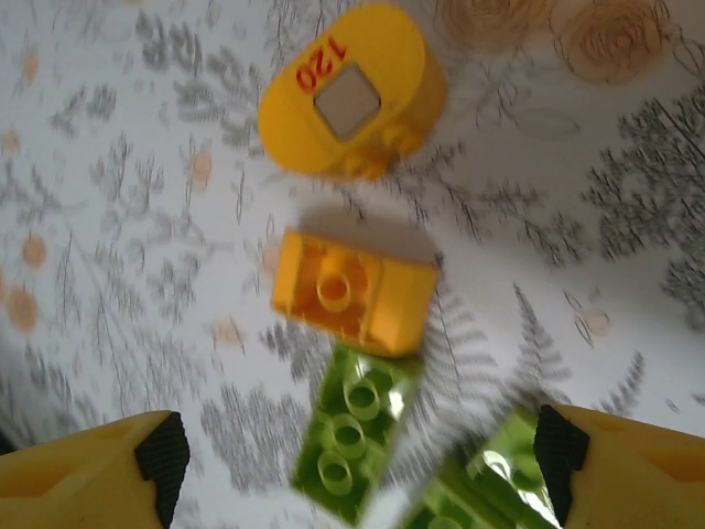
Input: Which is closer to the camera if you compare the surface at (44, 82) and the surface at (122, 433)?
Output: The surface at (122, 433)
Input: Measure the straight-line distance from the surface at (497, 274) to the surface at (646, 385).
Output: 5.8 cm
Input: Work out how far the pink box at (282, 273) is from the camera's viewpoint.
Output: I can't see the pink box here.
Input: I want to know how far the green lego at (485, 483) is from the camera.
Output: 14.8 cm
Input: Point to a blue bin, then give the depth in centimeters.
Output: I can't spot any blue bin.
